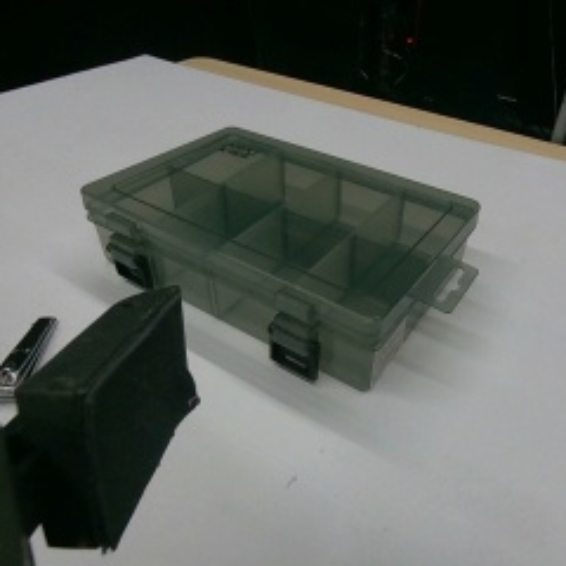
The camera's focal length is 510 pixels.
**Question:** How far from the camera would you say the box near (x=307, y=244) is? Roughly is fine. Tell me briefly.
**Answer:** That's 308mm.

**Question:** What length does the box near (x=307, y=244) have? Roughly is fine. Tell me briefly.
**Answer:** That's around 212mm.

